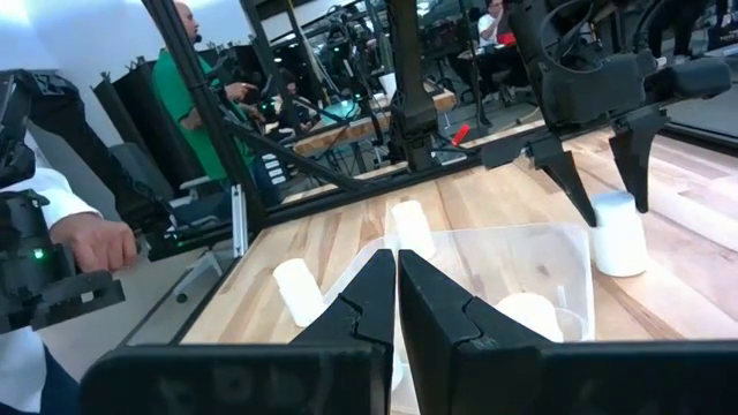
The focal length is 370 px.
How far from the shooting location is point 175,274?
3215mm

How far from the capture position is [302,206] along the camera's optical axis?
0.80 m

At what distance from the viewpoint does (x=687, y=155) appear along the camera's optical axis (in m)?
0.51

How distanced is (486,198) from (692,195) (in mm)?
248

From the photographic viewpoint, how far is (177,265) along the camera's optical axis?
11.163 feet

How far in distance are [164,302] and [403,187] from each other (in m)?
2.69

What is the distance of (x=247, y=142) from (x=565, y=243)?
0.62m

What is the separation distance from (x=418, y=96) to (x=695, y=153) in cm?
41.0

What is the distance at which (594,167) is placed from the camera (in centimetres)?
56.5

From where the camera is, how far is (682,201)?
1.371ft

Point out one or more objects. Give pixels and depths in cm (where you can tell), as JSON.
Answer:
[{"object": "bottle", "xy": [619, 240], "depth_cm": 32.8}, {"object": "white sleeve", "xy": [50, 193]}]

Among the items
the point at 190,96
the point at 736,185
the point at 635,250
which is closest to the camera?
the point at 635,250

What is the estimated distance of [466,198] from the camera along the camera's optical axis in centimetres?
61.3

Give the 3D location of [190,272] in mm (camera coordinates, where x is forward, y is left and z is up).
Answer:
(3051, 1426, -546)

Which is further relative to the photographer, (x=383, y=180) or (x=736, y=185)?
(x=383, y=180)

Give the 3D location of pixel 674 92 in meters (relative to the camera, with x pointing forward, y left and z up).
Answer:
(0.293, -0.243, 0.089)

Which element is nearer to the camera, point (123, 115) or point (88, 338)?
point (88, 338)

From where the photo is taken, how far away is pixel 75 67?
369.4cm
